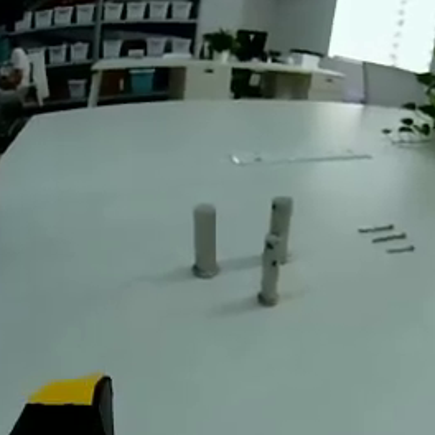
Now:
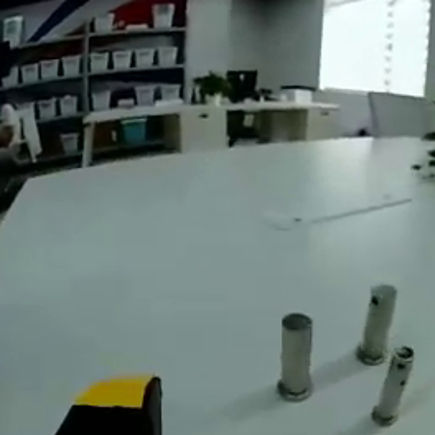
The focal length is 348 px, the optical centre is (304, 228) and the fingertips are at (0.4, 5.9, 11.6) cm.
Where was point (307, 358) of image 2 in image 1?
[214, 246]
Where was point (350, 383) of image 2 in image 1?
[248, 272]
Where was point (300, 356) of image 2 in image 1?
[209, 245]
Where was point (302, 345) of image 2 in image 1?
[210, 234]
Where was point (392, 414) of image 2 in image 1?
[271, 298]
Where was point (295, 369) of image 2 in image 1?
[206, 256]
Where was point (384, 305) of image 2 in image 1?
[283, 211]
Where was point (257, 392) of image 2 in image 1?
[177, 270]
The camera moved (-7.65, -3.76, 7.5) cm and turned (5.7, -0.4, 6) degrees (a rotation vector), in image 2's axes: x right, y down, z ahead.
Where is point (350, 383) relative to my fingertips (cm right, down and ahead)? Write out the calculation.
In image 1: (248, 272)
Lens distortion: large, but it has little effect on this depth
Without the rotation = (248, 272) rotated by (-5.7, 0.4, -6) degrees = (256, 313)
Disparity in x = 256 − 350 = -94 px
Pixels from centre = 256 − 304 = -48 px
Depth = (focal length × move right − pixels from centre × move ahead) ÷ disparity = (348 × (-7.65) − (-48) × 7.5) ÷ (-94) = (-2662.2 − (-360)) ÷ (-94) = -2302.2 ÷ (-94) = 24.5 cm
Right of the camera ≈ 3.5 cm
Down from the camera ≈ 11.8 cm
Offset = (right, down, depth) − fingertips = (3.5, 11.8, 24.5) − (0.4, 5.9, 11.6) = (3.1, 5.9, 12.9) cm
Between the fingers? no
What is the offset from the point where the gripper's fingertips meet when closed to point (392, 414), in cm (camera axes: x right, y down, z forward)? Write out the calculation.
In image 1: (271, 298)
Lens distortion: too large to triangulate
Estimated depth ≈ 20.5 cm
Right of the camera ≈ 5.9 cm
Down from the camera ≈ 12.6 cm
Offset = (right, down, depth) − fingertips = (5.9, 12.6, 20.5) − (0.4, 5.9, 11.6) = (5.5, 6.7, 8.9) cm
Between the fingers? no
